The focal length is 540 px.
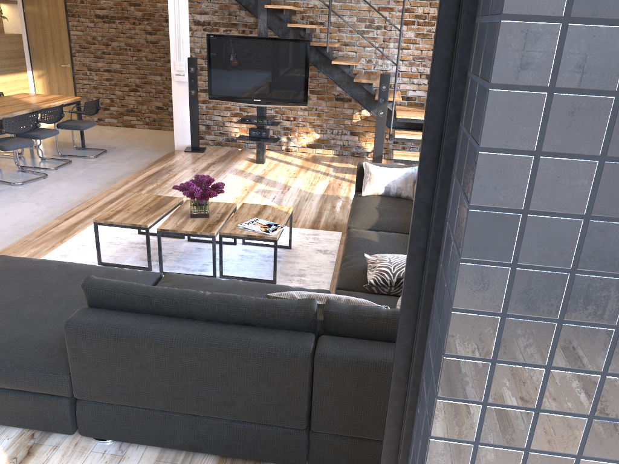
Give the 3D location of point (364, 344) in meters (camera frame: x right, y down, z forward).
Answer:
(0.21, 0.39, 2.01)

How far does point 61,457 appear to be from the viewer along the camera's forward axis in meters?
2.19

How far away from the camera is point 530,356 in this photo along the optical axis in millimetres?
502

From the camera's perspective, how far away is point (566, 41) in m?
0.40

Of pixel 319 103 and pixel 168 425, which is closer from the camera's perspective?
pixel 168 425

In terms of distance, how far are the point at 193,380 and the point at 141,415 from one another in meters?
0.30

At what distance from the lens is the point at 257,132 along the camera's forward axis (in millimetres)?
6546

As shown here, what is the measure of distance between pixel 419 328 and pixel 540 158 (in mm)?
284

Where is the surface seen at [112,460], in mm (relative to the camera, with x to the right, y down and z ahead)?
(-800, 897, 2180)

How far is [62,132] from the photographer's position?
891 centimetres

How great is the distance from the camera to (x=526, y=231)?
0.46 metres

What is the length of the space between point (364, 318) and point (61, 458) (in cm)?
136

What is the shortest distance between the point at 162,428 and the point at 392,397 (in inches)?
66.2

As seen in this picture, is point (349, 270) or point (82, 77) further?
point (82, 77)

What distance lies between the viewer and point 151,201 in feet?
13.5

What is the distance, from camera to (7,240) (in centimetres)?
468

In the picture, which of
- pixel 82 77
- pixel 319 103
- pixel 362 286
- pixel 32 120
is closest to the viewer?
pixel 362 286

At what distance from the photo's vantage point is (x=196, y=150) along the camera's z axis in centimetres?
722

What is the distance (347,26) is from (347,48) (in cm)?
100

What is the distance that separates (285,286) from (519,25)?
8.37ft

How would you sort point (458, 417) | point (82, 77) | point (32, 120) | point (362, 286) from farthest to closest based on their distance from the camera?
1. point (82, 77)
2. point (32, 120)
3. point (362, 286)
4. point (458, 417)

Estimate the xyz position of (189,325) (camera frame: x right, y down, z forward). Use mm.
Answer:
(-463, 331, 2069)

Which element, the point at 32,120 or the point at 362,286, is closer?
the point at 362,286
